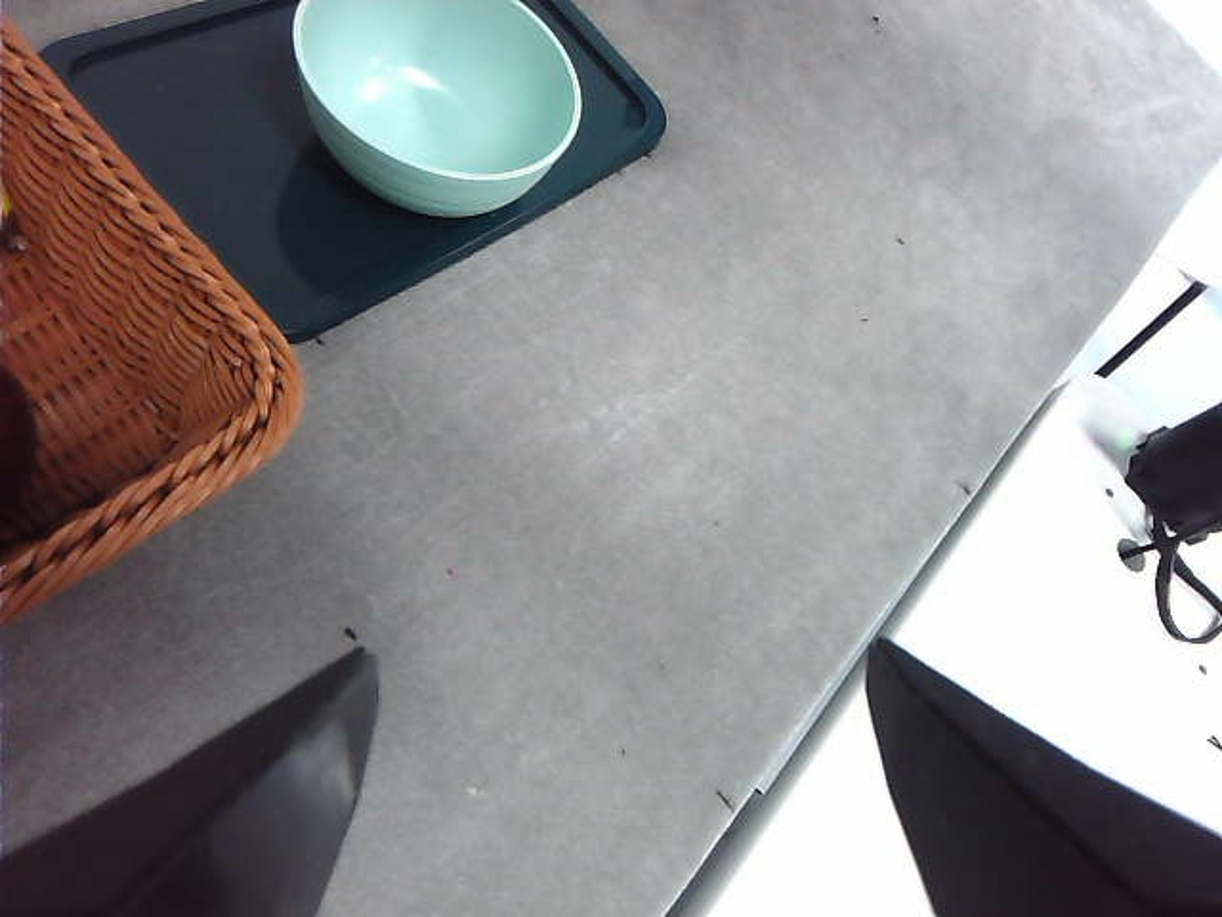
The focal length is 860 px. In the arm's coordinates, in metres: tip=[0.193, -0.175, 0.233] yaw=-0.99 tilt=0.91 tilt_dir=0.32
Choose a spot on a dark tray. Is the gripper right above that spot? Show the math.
Dark tray: at (212, 115)
Going straight down, the gripper lands at: (433, 836)
Offset right in the image: about -0.128 m
Offset up in the image: about 0.285 m
Image right, in the arm's axes = (cos(yaw), sin(yaw)) = (cos(-0.99), sin(-0.99)) = (0.549, -0.836)
Image up, in the arm's axes = (-sin(yaw), cos(yaw)) = (0.836, 0.549)
Move = offset right * image right + offset up * image up = -0.128 * (0.549, -0.836) + 0.285 * (0.836, 0.549) = (0.168, 0.263) m
New position = tip + move = (0.193, -0.175) + (0.168, 0.263) = (0.361, 0.088) m
Length of the move = sqrt(0.168^2 + 0.263^2) = 0.312 m
Lined up (within 0.02 m)? 0.312 >= 0.02, so no
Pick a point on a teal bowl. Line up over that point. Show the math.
Teal bowl: at (436, 98)
Going straight down, the gripper lands at: (433, 836)
Offset right in the image: about -0.035 m
Offset up in the image: about 0.331 m
Image right, in the arm's axes = (cos(yaw), sin(yaw)) = (cos(-0.99), sin(-0.99)) = (0.549, -0.836)
Image up, in the arm's axes = (-sin(yaw), cos(yaw)) = (0.836, 0.549)
Move = offset right * image right + offset up * image up = -0.035 * (0.549, -0.836) + 0.331 * (0.836, 0.549) = (0.258, 0.211) m
New position = tip + move = (0.193, -0.175) + (0.258, 0.211) = (0.451, 0.036) m
Length of the move = sqrt(0.258^2 + 0.211^2) = 0.333 m
Lined up to begin with (within 0.02 m)? 0.333 >= 0.02, so no
